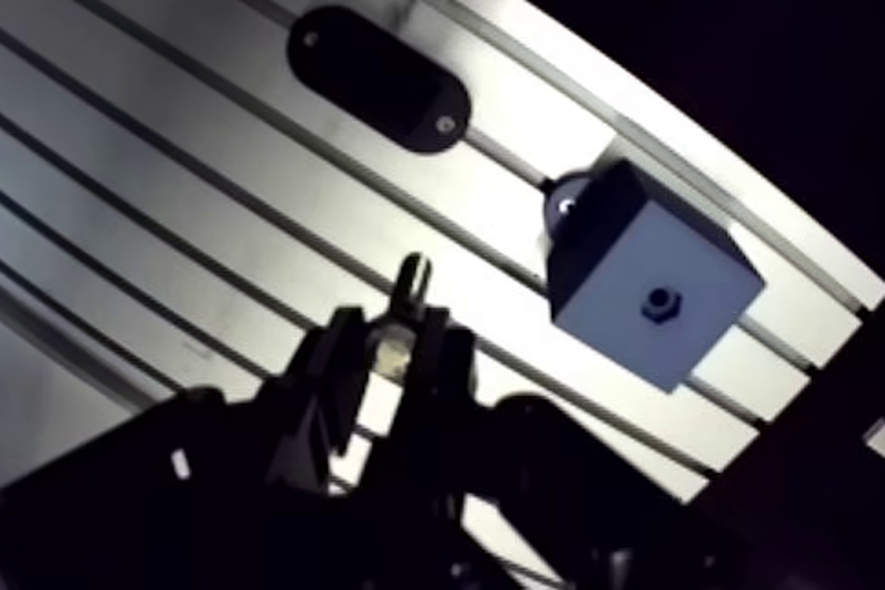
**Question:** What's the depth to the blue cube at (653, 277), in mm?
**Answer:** 315 mm

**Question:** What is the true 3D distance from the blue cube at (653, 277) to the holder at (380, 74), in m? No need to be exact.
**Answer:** 0.17 m

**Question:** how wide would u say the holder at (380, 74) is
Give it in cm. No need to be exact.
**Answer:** 4 cm

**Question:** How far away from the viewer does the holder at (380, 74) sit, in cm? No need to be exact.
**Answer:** 34 cm

